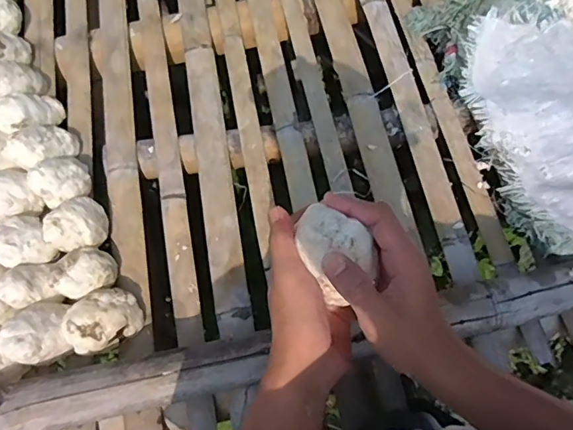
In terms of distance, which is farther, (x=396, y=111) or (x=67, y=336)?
(x=396, y=111)

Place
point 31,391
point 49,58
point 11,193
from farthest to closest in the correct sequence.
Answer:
point 49,58 → point 11,193 → point 31,391

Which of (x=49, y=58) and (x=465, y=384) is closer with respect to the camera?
(x=465, y=384)

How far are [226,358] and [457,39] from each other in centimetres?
58.1

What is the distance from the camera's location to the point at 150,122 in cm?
72.9

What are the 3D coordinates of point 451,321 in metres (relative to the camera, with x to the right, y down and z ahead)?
(0.182, 0.117, 0.548)

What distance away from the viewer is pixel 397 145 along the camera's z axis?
741mm

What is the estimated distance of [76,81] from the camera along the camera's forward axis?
75.9cm

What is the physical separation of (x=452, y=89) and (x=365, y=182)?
213 mm

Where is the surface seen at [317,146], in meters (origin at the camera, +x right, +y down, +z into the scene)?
(0.045, -0.101, 0.732)

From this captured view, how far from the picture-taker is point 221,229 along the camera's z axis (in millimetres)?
660

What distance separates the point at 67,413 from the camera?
1.625ft

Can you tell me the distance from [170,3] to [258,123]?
11.17 inches

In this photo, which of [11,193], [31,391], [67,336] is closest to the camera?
[31,391]

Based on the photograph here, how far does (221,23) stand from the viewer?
2.690ft

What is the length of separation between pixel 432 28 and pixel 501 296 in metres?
0.463

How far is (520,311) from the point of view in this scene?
56.4cm

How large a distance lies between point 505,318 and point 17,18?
2.678 feet

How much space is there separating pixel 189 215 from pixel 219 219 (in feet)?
0.140

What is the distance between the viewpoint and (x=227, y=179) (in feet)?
2.283

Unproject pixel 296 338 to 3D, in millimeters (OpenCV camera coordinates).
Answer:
(7, 91, 363)

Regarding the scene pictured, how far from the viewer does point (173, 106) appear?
74.4cm

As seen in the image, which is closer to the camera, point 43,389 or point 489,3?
point 43,389
